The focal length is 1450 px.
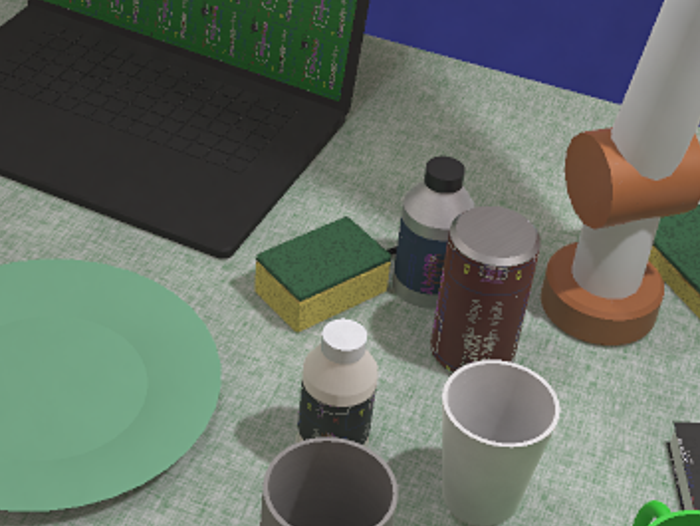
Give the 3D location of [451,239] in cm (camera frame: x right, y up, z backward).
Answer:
(7.2, 1.7, -103.3)

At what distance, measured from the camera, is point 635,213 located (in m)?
1.055

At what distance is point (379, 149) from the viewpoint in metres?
1.304

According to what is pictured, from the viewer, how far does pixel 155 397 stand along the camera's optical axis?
1044 mm

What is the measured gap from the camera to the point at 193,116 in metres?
1.297

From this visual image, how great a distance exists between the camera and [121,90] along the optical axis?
1.315 metres

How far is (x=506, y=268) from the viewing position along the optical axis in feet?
3.337

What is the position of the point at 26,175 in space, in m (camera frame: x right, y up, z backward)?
(-0.269, 0.073, -1.213)

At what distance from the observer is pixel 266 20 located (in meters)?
1.313

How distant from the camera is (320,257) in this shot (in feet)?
3.693

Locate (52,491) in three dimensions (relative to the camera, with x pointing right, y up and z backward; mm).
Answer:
(-197, -151, -965)

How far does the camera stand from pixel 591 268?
111.5 cm
